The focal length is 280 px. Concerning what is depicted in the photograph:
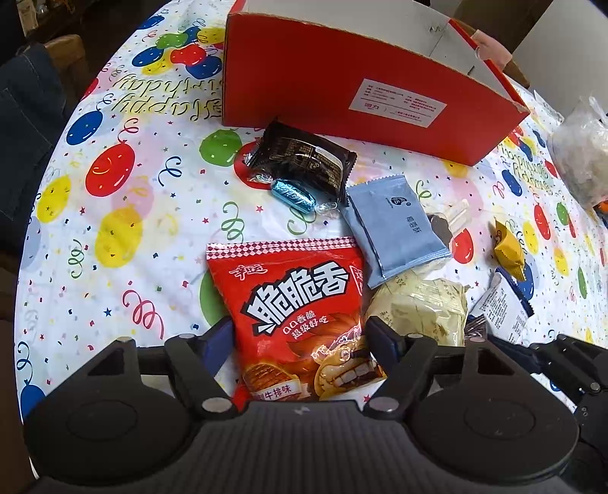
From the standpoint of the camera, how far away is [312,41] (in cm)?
14.7

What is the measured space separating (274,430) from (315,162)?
18.2 cm

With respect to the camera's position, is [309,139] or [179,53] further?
[179,53]

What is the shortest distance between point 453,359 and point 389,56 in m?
0.187

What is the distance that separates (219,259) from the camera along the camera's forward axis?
0.547ft

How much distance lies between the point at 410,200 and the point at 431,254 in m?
0.047

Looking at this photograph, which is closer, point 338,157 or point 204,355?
point 204,355

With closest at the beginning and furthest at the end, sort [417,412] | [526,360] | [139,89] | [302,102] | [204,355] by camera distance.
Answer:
[417,412] → [204,355] → [526,360] → [302,102] → [139,89]

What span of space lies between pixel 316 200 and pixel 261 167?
48mm

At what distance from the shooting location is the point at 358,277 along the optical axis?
16.9cm

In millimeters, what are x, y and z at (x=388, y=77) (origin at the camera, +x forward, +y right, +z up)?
(174, 65, 130)

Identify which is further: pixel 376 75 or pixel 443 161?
pixel 443 161

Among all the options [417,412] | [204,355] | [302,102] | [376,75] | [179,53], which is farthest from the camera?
[179,53]

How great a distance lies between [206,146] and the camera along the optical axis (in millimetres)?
212

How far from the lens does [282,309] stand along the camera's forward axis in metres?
0.148

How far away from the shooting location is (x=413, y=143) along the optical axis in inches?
9.88

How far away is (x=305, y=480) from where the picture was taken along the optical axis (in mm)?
38

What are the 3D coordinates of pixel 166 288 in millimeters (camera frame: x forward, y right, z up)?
(169, -87, -23)

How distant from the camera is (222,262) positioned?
0.541 feet

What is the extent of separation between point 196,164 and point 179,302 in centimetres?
10.7

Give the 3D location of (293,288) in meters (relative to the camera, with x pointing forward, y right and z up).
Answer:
(0.155, -0.004, -0.019)

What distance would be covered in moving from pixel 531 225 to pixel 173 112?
434 mm

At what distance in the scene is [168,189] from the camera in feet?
0.633
